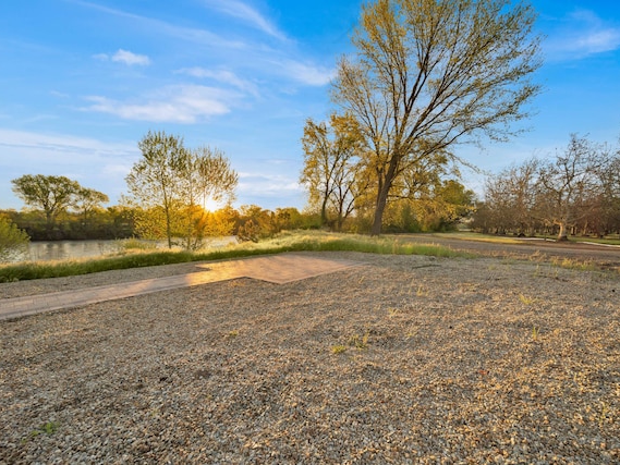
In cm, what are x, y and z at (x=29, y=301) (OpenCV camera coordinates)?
(-421, 104, 468)

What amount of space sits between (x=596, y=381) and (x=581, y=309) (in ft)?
7.16

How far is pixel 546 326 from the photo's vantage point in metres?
3.32

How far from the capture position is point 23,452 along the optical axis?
1.70 meters

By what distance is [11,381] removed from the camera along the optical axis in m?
2.47

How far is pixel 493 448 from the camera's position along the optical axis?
5.26 feet

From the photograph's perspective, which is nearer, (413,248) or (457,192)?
(413,248)

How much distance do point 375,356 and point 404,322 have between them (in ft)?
3.25

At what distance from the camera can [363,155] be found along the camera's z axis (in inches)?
636

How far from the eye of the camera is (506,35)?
37.2 feet

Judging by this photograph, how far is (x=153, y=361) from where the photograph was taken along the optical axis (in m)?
2.73

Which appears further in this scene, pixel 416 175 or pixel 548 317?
pixel 416 175

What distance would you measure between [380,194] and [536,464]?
13619 millimetres

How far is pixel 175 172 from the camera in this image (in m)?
14.9

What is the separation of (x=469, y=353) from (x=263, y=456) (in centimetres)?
208

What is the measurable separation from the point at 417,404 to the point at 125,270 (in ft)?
24.7

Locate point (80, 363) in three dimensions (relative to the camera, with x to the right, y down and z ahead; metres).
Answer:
(-2.05, 1.17, 2.76)

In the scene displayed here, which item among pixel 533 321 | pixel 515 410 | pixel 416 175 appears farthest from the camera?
pixel 416 175

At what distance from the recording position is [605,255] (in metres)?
10.2

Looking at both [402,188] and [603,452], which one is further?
[402,188]

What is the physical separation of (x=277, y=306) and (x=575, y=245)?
1837 cm

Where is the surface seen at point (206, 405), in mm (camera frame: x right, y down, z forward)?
(-699, 1176, 2059)

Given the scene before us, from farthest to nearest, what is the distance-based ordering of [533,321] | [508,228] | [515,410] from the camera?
1. [508,228]
2. [533,321]
3. [515,410]
